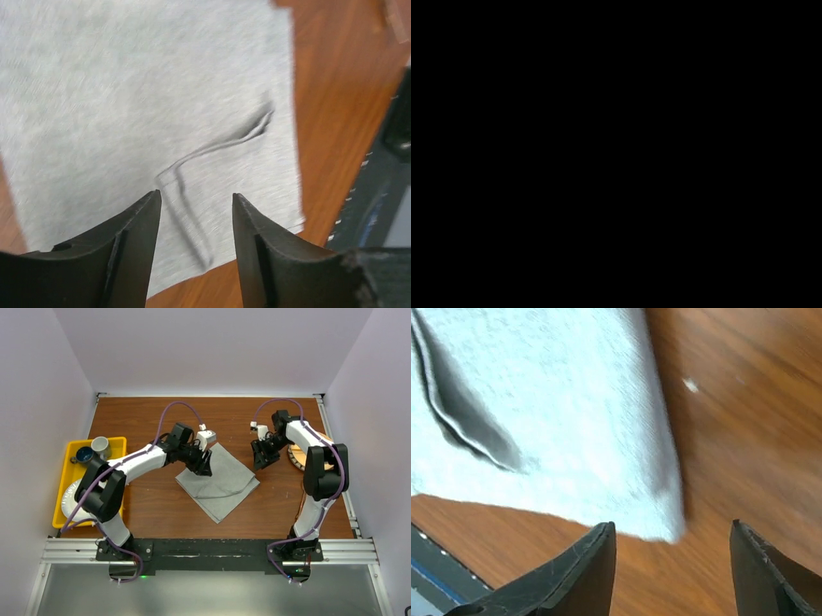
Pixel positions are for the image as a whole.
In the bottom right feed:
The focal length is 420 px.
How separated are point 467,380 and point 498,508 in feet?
0.323

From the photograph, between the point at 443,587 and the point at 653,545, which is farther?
the point at 443,587

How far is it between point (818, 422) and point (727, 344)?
4.4 centimetres

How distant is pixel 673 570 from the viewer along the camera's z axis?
0.237 meters

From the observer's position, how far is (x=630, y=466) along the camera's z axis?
0.188 meters

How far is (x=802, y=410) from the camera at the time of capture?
150 millimetres

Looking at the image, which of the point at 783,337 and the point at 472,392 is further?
the point at 472,392

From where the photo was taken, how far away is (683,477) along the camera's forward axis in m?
0.198

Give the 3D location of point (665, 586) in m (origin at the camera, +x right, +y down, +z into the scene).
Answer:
(0.029, 0.075, 0.250)

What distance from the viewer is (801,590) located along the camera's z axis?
79 millimetres

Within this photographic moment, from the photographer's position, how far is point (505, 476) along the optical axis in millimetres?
273

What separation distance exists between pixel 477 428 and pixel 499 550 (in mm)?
123

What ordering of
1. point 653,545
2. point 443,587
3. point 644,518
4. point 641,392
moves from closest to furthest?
point 641,392 → point 644,518 → point 653,545 → point 443,587

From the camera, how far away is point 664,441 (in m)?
0.183

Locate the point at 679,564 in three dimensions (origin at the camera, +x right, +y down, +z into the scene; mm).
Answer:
(35, 57, 232)

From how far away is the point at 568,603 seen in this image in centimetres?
8.5

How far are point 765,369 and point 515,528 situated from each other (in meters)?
0.214

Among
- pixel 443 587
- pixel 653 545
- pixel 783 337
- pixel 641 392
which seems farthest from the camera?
pixel 443 587

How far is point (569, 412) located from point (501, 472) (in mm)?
83

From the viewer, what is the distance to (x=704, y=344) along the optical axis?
0.521 feet

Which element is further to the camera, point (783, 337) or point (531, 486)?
point (531, 486)

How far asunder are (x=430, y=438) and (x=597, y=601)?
8.70 inches

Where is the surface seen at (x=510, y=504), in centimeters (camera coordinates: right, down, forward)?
(-6.8, 2.8, 28.7)
